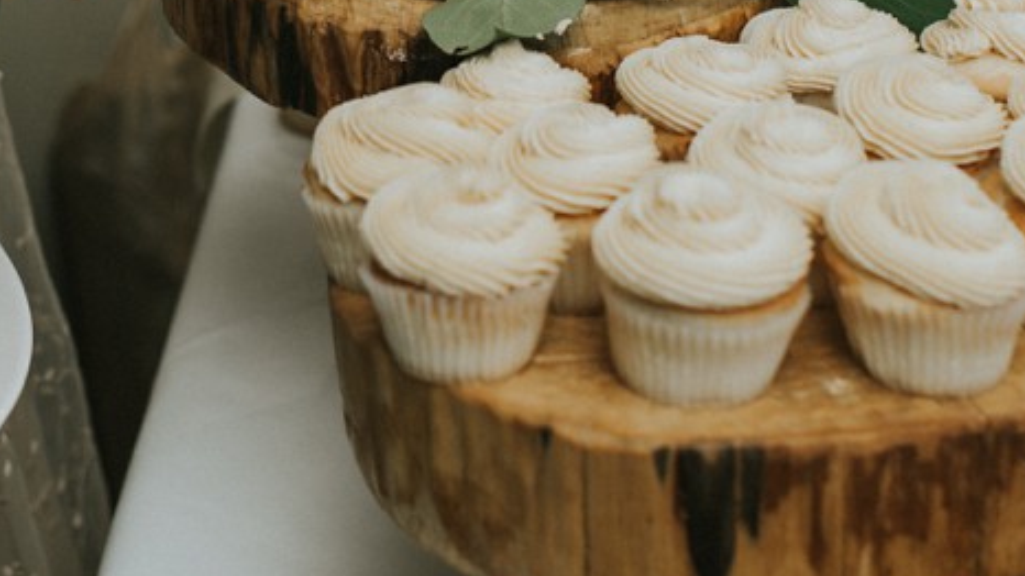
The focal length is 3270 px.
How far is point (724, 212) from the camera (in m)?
1.10
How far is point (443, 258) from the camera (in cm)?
109.3
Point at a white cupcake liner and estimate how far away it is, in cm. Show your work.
Position in the image: (700, 348)
Edges: (608, 348), (788, 346)
Apparent size = √((788 − 608)² + (348 − 346)²) = 180 px
Physical size ≈ 6.0 cm
Depth = focal length × physical size ÷ apparent size = 3270 × 6.0 ÷ 180 = 109.0 cm
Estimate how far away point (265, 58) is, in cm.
132.2
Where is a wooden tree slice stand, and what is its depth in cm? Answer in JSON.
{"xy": [779, 475], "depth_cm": 107.0}
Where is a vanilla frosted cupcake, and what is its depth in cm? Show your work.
Position in the image: (927, 278)
Edges: (874, 163), (979, 390)
Apparent size = √((979 − 874)² + (390 − 163)²) = 250 px
Physical size ≈ 8.3 cm
Depth = focal length × physical size ÷ apparent size = 3270 × 8.3 ÷ 250 = 108.6 cm
